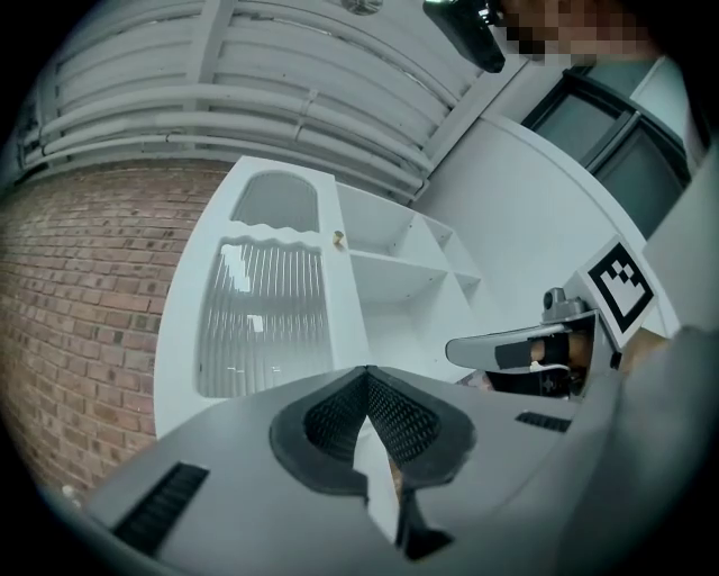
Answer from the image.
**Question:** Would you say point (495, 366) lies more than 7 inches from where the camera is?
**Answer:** No

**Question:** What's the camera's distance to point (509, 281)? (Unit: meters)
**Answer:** 0.771 meters

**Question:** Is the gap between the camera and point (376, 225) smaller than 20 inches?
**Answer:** No

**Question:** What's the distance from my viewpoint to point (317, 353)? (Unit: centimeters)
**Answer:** 22.3 centimeters

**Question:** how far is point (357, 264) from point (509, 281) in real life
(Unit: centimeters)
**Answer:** 90.9 centimeters

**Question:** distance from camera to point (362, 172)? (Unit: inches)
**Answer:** 41.0 inches

